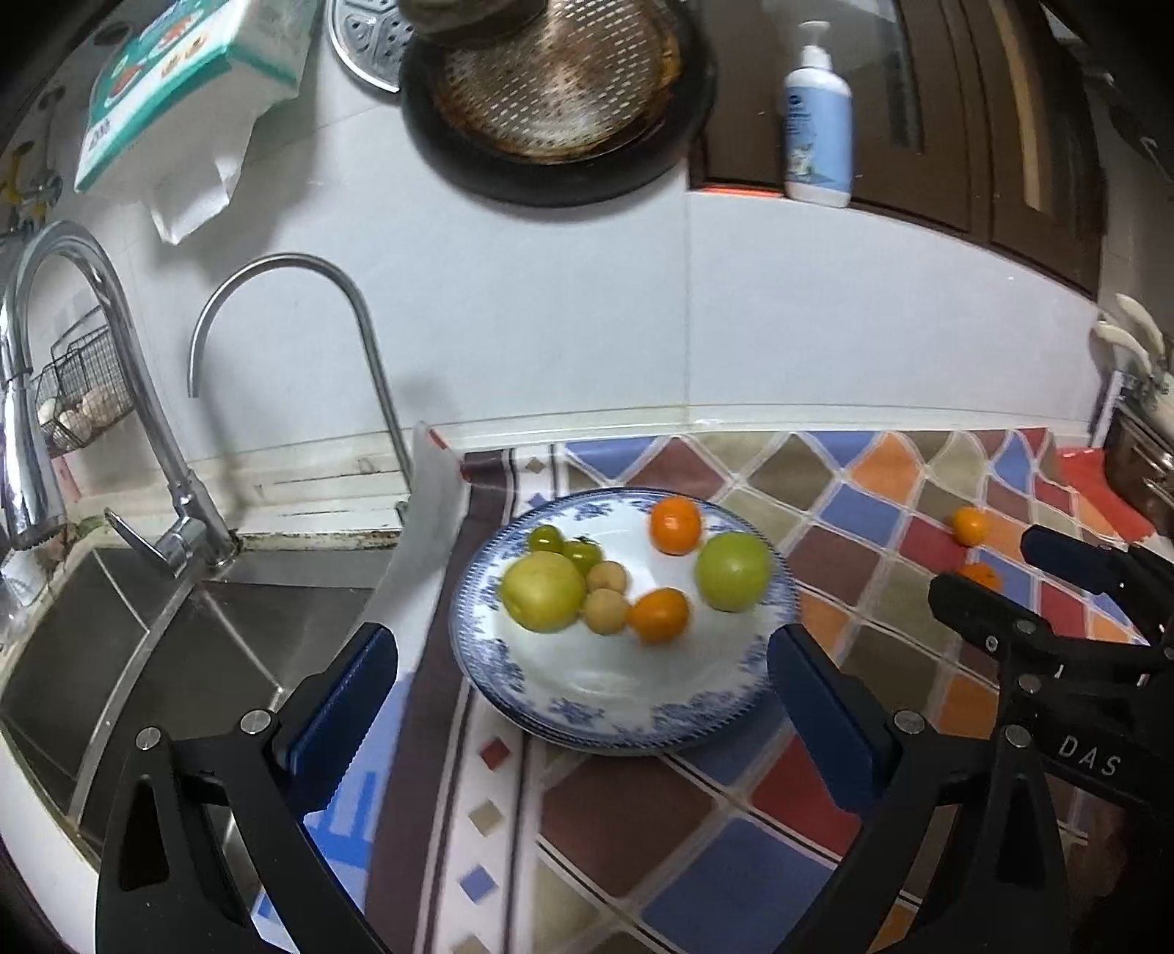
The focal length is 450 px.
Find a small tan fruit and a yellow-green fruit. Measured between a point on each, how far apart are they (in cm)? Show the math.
Small tan fruit: pixel (605, 610), depth ≈ 25.3 cm
Yellow-green fruit: pixel (544, 591), depth ≈ 24.7 cm
Gap across the image ≈ 3.7 cm
Depth gap = 25.3 − 24.7 = 0.6 cm
Distance = √(gap across the image² + depth gap²) = √(3.7² + 0.6²) = 3.7 cm
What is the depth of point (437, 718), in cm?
22.3
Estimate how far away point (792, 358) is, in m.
0.351
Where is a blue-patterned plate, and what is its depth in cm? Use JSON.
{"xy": [572, 687], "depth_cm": 23.2}
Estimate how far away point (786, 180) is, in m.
0.295
